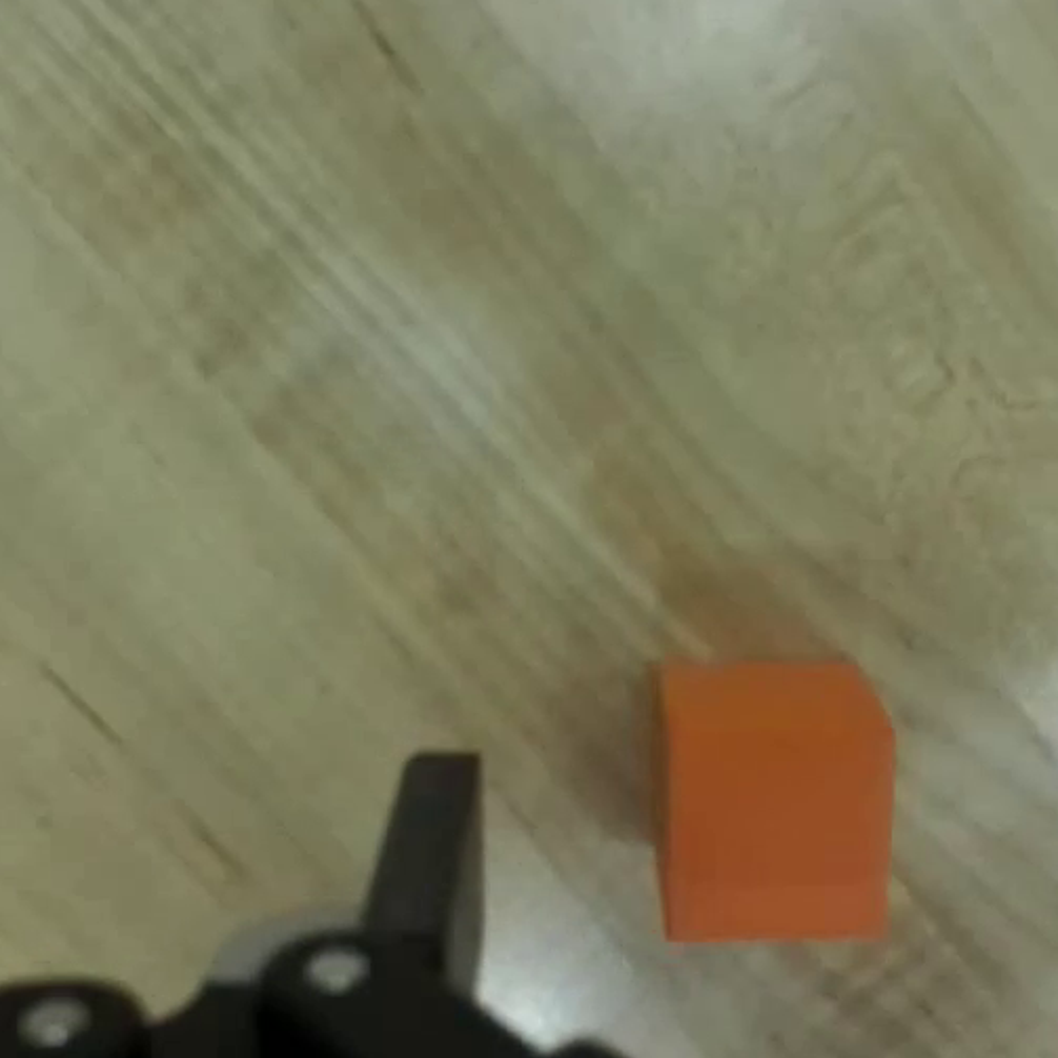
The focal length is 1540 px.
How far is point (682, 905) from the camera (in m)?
0.175
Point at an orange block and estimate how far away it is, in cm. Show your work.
Pixel: (777, 730)
Edge pixels: (659, 800), (890, 800)
Span in pixels = 890 − 659 = 231 px
Real span ≈ 2.6 cm
Depth = focal length × real span / span in pixels = 1540 × 2.6 / 231 = 17.3 cm
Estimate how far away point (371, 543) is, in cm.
19.0
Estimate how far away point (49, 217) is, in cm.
17.8
